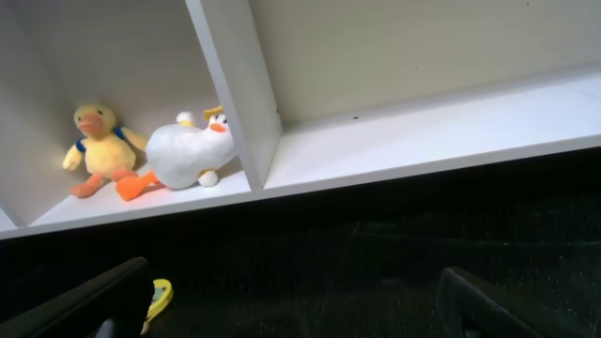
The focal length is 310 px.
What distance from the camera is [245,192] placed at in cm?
32.9

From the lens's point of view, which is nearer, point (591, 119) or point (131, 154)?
point (591, 119)

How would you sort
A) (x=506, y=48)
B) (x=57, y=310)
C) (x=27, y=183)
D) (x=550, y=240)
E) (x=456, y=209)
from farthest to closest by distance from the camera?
(x=506, y=48) > (x=27, y=183) > (x=456, y=209) > (x=550, y=240) > (x=57, y=310)

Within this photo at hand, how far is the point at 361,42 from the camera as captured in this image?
43.5 cm

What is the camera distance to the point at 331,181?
1.024 feet

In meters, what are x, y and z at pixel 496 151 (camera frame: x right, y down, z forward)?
(0.183, -0.019, 0.284)

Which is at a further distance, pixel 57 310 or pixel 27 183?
pixel 27 183

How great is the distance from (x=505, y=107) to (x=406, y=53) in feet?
0.50

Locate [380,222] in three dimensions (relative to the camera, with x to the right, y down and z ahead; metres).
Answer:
(0.097, 0.060, 0.365)

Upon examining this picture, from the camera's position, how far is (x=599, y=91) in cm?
34.4

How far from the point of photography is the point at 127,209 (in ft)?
1.16

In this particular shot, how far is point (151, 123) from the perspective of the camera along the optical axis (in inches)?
18.69

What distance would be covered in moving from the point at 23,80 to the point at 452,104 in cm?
57.2

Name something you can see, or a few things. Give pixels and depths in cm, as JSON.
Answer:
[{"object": "handle", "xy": [161, 299], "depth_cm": 32.3}, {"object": "white duck plush", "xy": [188, 149], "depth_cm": 34.0}, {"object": "yellow duck plush", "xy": [99, 145], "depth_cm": 43.0}, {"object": "white shelf", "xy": [423, 141], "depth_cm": 33.5}]

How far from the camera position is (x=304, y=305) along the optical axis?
0.948 feet

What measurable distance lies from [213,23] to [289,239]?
0.814ft

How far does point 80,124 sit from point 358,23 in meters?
0.41

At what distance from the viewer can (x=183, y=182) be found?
35.9cm
